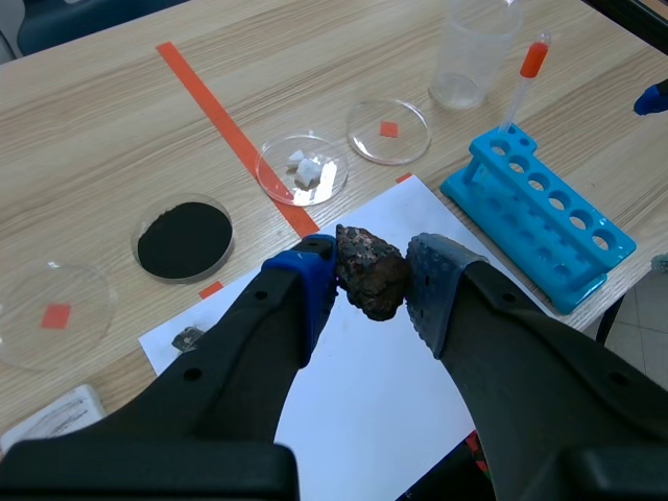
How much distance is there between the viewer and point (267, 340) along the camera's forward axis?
3.72 inches

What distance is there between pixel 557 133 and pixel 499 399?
0.45 meters

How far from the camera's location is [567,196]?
327mm

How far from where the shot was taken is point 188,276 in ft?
1.15

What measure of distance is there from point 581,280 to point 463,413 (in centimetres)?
15.5

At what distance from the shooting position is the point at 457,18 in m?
0.44

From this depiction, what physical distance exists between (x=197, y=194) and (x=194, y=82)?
0.16m

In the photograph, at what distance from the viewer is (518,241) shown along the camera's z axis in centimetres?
37.1

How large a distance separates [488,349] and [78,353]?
328 millimetres

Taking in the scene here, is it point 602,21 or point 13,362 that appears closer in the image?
point 13,362

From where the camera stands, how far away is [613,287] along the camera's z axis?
0.37 metres

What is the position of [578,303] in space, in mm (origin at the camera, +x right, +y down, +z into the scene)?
(207, 39, 349)

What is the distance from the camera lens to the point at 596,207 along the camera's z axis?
41.3 centimetres

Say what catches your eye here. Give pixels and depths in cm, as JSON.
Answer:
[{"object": "dark mineral", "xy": [364, 266], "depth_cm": 13.6}]

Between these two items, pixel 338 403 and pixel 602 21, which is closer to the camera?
pixel 338 403

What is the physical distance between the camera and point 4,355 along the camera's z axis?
0.32 metres

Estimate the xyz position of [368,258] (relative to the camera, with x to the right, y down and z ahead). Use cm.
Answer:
(1.0, 0.0, 13.6)

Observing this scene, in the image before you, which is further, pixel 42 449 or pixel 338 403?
pixel 338 403
